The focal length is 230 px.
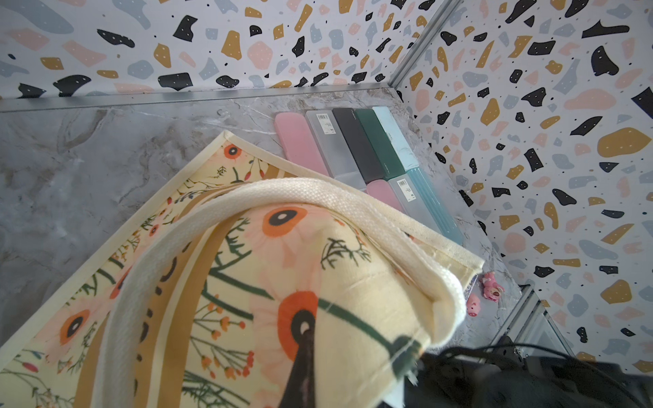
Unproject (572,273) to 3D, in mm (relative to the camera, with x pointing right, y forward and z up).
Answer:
(676, 618, -151)

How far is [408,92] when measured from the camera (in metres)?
0.790

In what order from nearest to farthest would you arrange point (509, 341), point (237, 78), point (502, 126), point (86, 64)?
point (86, 64), point (237, 78), point (509, 341), point (502, 126)

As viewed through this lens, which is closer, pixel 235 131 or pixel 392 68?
pixel 235 131

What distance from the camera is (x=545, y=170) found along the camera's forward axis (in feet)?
1.950

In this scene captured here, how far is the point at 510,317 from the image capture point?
59.1cm

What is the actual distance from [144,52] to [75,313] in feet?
1.236

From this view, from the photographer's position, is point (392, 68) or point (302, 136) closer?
point (302, 136)

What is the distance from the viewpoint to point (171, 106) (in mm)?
424

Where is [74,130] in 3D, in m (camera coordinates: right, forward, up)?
(-0.376, 0.346, 0.118)

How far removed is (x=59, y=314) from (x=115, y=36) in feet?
1.207

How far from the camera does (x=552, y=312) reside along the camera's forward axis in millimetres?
680

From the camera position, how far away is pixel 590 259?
58.4 centimetres

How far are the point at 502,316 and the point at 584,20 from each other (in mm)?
636

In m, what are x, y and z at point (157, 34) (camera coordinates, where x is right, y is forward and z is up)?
(-0.267, 0.368, 0.269)

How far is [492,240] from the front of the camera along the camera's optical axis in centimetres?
73.7

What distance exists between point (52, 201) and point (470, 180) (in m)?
0.942

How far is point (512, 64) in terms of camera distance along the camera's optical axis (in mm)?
579

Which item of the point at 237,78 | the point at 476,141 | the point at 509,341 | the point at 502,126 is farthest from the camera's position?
the point at 476,141

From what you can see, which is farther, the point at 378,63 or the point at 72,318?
the point at 378,63

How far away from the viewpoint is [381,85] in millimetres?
770

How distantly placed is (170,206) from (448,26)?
820 millimetres

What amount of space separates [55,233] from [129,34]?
0.290 metres
